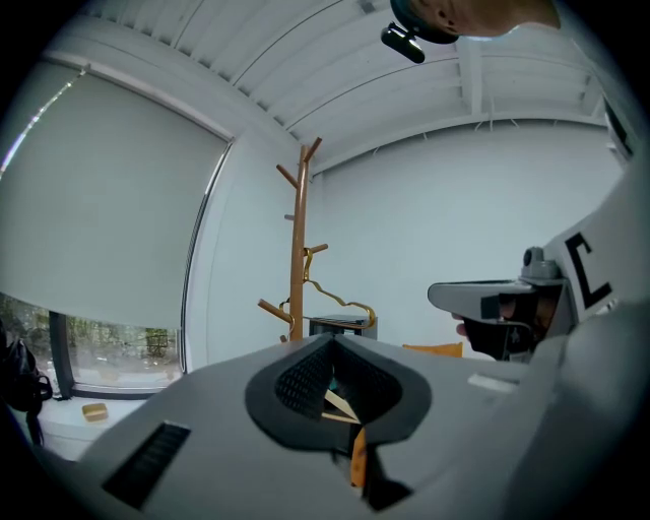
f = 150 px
Prompt: Is the stand at (x=298, y=245) less than 200 mm out from the lens? Format: JSON
Response: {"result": false}

Prompt: How far away does the point at (x=446, y=192) sit from the point where this was shot (mm)? Format: JSON
Response: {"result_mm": 1039}

Prompt: If you stretched a string from the stand at (x=298, y=245) straight to the point at (x=425, y=242), how long would it be (mm)? Format: JSON
Response: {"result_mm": 1103}

Prompt: Length of the straight line joining the point at (x=372, y=181) and the point at (x=259, y=277) (mm)? Format: JSON
Response: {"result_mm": 1411}

Prompt: Camera-to-point at (x=460, y=271) range (mm)? Format: JSON
Response: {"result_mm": 903}

Prompt: Now find how far the point at (x=460, y=271) is from the point at (x=266, y=312). Use mm. Format: JSON
Response: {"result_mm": 1489}

Prompt: which is nearer, the point at (x=425, y=242) or the point at (x=372, y=181)
Format: JSON
Response: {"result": "point at (x=425, y=242)"}

